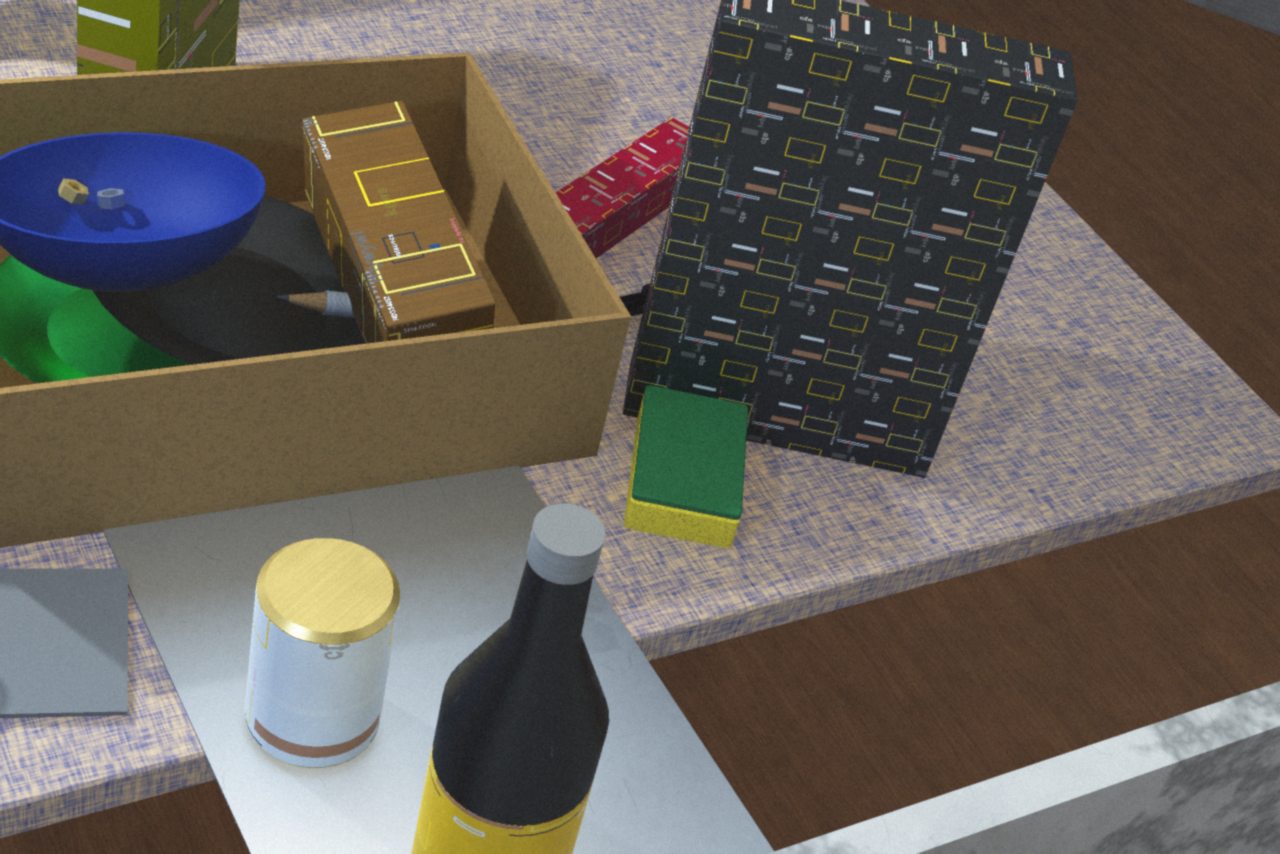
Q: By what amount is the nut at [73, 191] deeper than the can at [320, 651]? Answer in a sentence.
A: Taking the can at [320, 651] as the reference, the nut at [73, 191] is farther away by 0.25m.
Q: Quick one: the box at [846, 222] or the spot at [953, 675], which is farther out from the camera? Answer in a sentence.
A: Of the spot at [953, 675] and the box at [846, 222], the one farther from the camera is the spot at [953, 675].
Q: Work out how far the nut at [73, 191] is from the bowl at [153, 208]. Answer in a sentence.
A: Measured point to point, the nut at [73, 191] and the bowl at [153, 208] are 0.05m apart.
